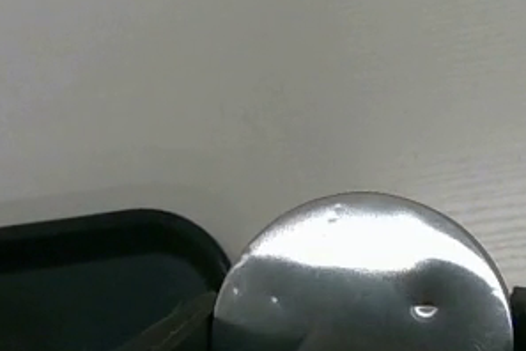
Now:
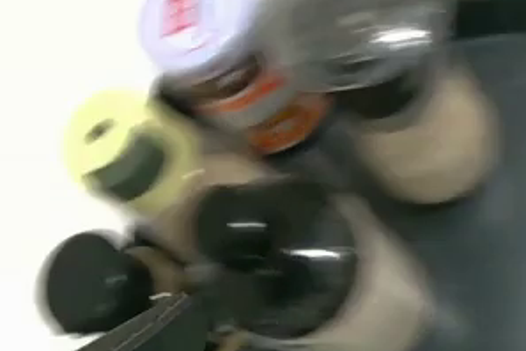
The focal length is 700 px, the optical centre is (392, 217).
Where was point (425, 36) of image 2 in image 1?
out of view
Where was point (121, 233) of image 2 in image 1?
out of view
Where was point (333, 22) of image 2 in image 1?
out of view
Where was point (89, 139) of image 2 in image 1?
out of view
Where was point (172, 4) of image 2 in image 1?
out of view
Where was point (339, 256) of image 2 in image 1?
out of view
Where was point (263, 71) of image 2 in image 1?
out of view
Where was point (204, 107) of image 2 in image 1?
out of view
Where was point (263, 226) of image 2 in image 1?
out of view
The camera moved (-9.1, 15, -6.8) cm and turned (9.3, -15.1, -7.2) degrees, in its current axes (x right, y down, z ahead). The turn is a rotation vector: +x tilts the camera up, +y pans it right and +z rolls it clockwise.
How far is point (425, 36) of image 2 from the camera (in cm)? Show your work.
In image 1: out of view, so can't triangulate
Estimated depth ~ 22.9 cm
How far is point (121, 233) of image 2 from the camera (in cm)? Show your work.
In image 1: out of view, so can't triangulate
Estimated depth ~ 39.8 cm
